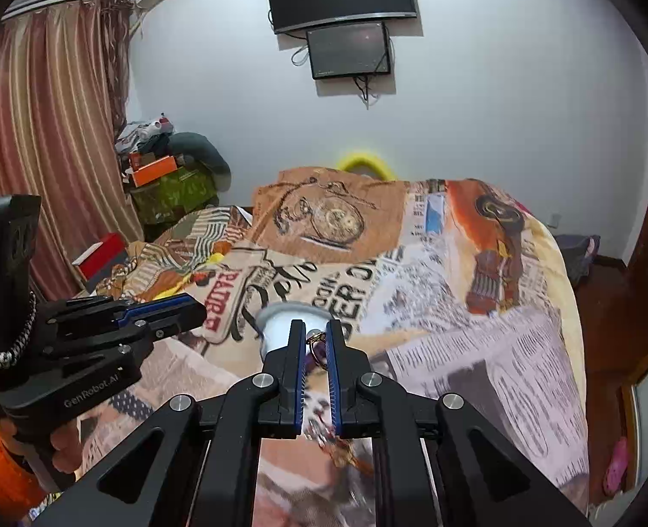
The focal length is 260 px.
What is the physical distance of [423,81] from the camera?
101.2 centimetres

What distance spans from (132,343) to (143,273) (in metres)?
0.863

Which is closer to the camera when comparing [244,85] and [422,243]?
[422,243]

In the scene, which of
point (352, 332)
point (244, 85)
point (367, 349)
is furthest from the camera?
point (244, 85)

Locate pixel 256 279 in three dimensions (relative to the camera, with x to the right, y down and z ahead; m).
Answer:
(-0.114, 0.027, 0.434)

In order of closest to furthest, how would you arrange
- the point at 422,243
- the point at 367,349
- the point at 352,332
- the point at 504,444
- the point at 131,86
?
1. the point at 504,444
2. the point at 367,349
3. the point at 352,332
4. the point at 422,243
5. the point at 131,86

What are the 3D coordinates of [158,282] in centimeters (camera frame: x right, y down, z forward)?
(-54.7, 6.3, 75.6)

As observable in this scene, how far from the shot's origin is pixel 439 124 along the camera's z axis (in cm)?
112.3

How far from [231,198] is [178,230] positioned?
2.571 feet

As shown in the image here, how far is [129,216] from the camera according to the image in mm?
1439

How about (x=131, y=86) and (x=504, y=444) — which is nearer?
(x=504, y=444)

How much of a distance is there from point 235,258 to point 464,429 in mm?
576

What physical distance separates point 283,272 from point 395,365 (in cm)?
27.8

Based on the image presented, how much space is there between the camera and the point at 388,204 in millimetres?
715

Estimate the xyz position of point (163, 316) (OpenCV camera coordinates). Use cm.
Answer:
(-9.9, 3.3, 14.0)

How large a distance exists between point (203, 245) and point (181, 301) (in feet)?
2.990

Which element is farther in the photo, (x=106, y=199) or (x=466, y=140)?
(x=106, y=199)

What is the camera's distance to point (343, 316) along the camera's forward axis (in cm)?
35.0

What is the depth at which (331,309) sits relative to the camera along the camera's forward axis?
1.186 feet

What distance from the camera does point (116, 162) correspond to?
1.290 metres

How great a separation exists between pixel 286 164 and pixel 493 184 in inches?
47.93

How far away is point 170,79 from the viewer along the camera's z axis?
1.318 m

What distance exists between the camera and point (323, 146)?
1391 millimetres
